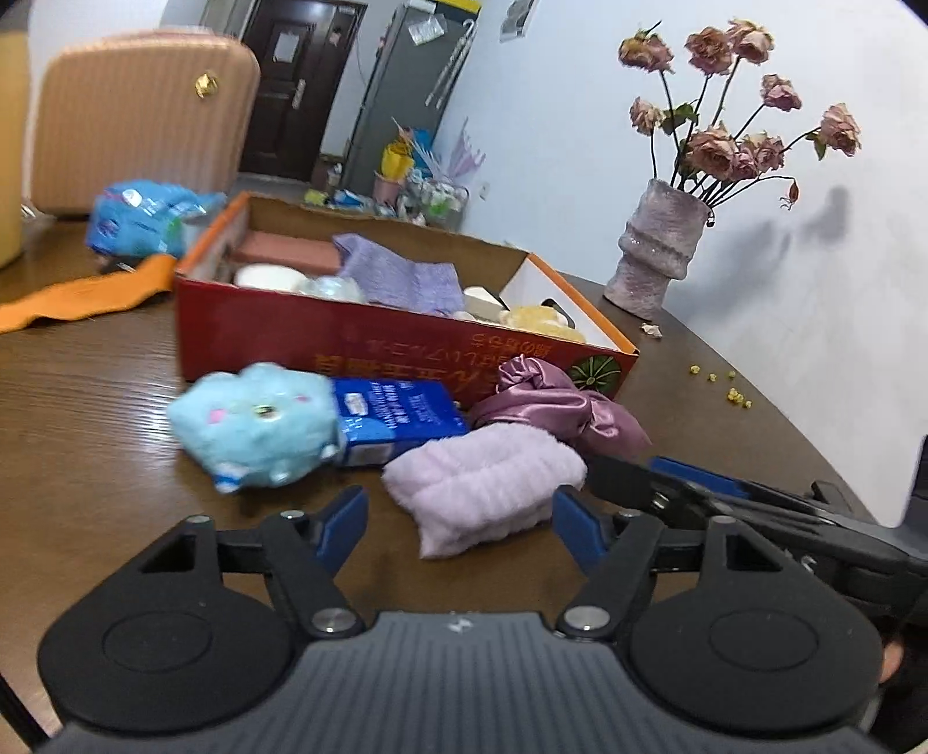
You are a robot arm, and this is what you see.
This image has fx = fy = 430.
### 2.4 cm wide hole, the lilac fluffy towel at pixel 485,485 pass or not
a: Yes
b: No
b

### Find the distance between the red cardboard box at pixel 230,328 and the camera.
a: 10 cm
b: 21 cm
b

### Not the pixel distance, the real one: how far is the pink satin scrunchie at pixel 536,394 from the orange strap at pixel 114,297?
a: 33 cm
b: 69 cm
a

